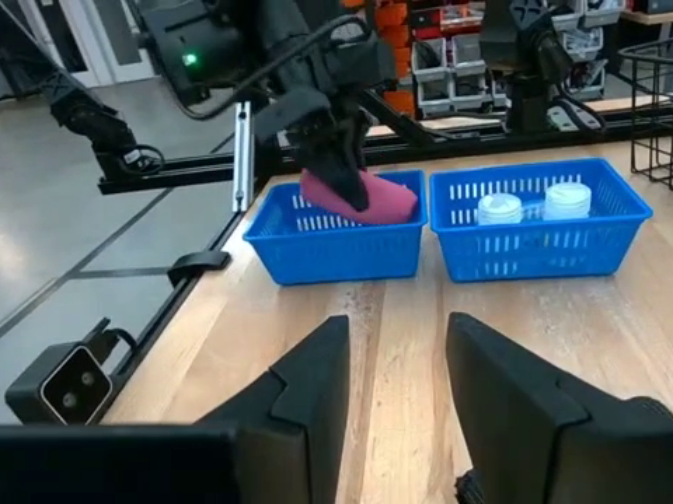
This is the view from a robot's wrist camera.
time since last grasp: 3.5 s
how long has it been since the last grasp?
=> it's been 3.5 s since the last grasp.
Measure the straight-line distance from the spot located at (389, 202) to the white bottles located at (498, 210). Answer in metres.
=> 0.090m
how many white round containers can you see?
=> there are two white round containers.
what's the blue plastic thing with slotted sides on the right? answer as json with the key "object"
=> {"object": "basket"}
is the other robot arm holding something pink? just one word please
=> yes
